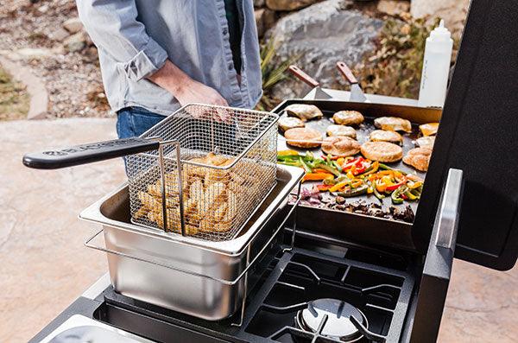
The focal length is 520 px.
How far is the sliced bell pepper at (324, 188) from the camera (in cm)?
136.8
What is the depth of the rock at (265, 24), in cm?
507.0
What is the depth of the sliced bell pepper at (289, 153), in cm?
156.4
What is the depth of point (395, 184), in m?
1.352
